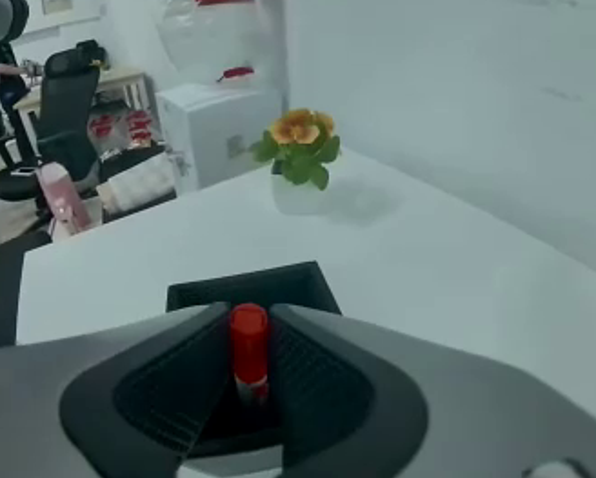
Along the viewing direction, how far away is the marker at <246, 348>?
About 113 millimetres.
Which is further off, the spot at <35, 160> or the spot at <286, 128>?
The spot at <35, 160>.
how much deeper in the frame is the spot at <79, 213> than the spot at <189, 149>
About 350 millimetres.
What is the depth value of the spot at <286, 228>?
About 367 millimetres.
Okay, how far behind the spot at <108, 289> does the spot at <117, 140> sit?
About 1014 millimetres.
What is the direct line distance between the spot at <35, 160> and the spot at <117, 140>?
About 502 millimetres.
